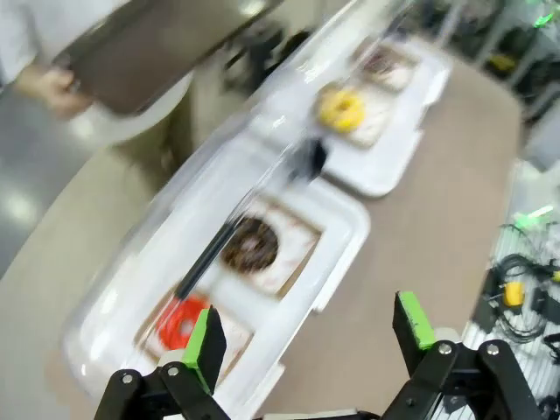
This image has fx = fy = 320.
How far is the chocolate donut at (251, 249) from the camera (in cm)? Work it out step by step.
Actual size ≈ 8.7 cm
Edge pixels: (238, 271), (267, 225)
Size in the image = sqrt((267 - 238)^2 + (271 - 225)^2) = 54 px
Distance = focal length * actual size / size in the image = 320 * 8.7 / 54 = 51.6 cm
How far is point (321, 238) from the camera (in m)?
0.514
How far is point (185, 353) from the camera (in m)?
0.110
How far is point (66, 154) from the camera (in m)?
1.609
